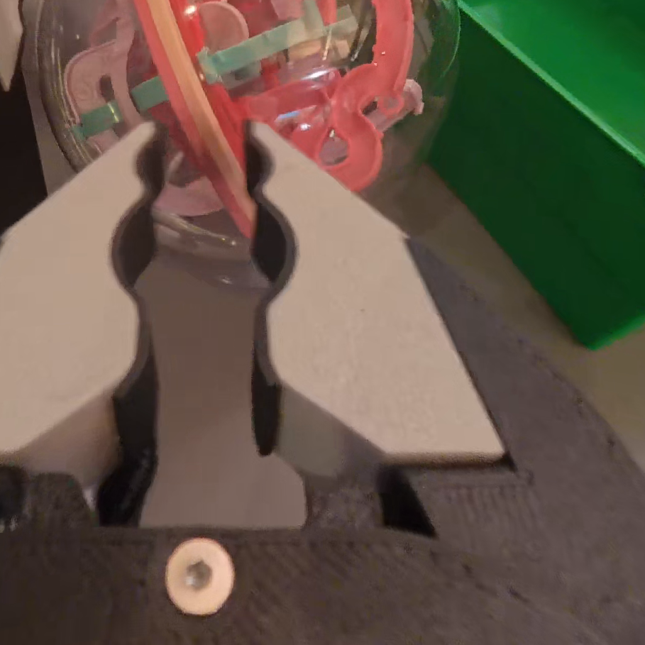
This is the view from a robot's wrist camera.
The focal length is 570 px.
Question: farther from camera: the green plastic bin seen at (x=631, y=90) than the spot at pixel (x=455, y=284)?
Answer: yes

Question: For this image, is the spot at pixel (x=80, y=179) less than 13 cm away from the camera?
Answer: yes

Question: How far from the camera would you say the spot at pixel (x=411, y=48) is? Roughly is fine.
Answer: The spot at pixel (x=411, y=48) sits about 16 cm away.

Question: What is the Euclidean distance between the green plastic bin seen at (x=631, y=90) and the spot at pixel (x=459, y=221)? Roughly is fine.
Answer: roughly 15 cm

